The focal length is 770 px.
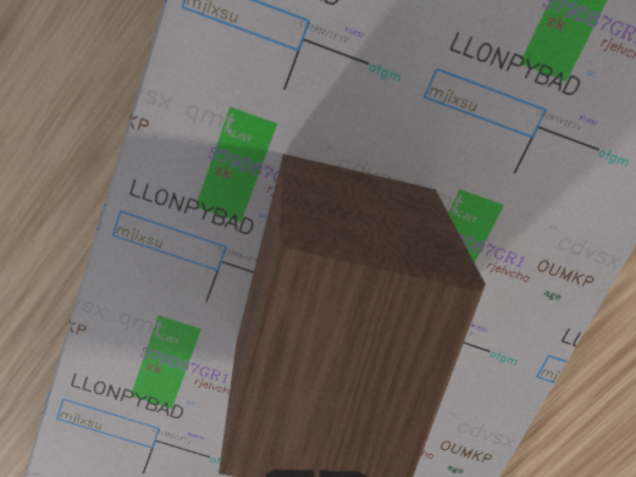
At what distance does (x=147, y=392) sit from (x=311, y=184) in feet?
0.322

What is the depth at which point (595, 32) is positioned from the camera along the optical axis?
0.688ft

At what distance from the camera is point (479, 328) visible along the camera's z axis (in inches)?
9.60

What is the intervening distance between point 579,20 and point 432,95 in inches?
1.68

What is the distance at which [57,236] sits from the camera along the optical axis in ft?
0.842

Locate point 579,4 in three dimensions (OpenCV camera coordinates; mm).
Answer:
(69, -62, 207)

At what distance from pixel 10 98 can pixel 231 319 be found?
9.9 centimetres

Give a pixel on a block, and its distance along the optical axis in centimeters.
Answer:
[348,329], 16.8 centimeters

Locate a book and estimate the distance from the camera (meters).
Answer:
[385,90], 0.214 meters

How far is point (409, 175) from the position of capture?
0.224 meters

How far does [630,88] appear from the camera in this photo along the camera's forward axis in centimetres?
21.6

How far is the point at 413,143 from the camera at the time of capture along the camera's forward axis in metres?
0.220

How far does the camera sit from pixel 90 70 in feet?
0.773

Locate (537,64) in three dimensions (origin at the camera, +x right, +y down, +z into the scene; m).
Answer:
(0.060, -0.048, 0.213)

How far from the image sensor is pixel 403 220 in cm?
19.2
